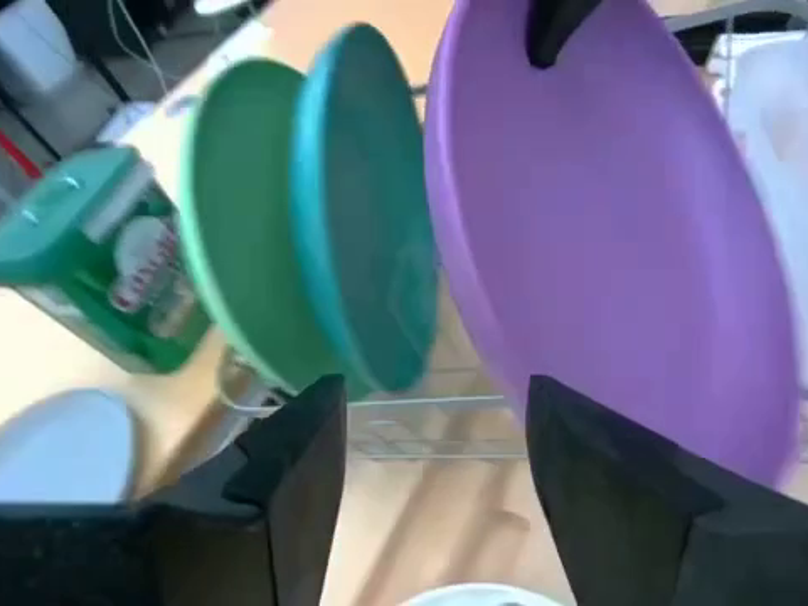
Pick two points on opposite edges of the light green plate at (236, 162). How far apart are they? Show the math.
Actual span ≈ 19.7 cm
Edge pixels: (225, 73), (288, 389)
Span in pixels = √((288 − 225)² + (389 − 73)²) = 322 px
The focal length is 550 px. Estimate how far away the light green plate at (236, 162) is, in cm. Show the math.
Depth = focal length × actual span ÷ span in pixels = 550 × 19.7 ÷ 322 = 33.6 cm
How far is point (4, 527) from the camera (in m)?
0.035
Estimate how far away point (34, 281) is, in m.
0.477
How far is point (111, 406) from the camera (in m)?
0.570
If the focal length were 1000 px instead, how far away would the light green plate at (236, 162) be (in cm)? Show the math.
Depth = focal length × actual span ÷ span in pixels = 1000 × 19.7 ÷ 322 = 61.2 cm
